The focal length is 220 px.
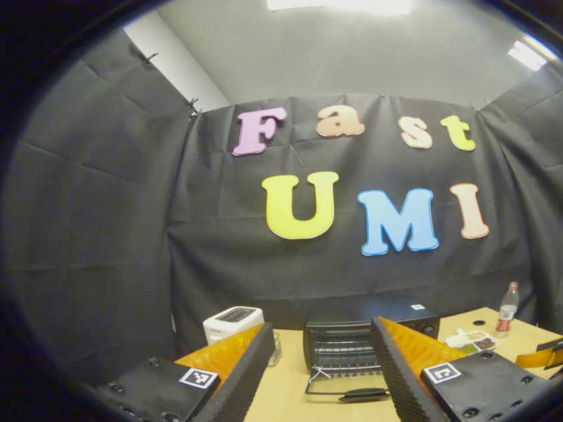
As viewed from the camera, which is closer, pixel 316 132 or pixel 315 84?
pixel 316 132

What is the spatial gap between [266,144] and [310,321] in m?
1.010

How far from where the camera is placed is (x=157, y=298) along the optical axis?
0.801m

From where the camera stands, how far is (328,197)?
94.5 centimetres

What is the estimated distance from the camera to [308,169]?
1029 millimetres

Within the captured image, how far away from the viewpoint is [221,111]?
50.84 inches

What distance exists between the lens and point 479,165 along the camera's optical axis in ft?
2.630

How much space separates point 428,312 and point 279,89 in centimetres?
264.2

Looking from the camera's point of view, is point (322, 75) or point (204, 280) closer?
point (204, 280)

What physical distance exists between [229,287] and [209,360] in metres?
0.918

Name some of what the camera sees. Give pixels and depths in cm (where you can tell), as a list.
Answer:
- white toaster (232, 321): 57.4 cm
- plastic bottle (508, 308)
- black oven (354, 334)

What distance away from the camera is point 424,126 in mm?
959

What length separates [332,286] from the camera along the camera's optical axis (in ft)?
2.755

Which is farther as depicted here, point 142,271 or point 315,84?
point 315,84

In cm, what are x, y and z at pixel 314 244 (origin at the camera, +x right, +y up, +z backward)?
(14.0, -16.6, -90.4)

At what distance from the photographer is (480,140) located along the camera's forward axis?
83.6 centimetres

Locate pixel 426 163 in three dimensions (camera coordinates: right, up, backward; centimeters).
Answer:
(73.2, 29.9, -89.3)

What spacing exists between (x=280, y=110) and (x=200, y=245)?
1.002 m
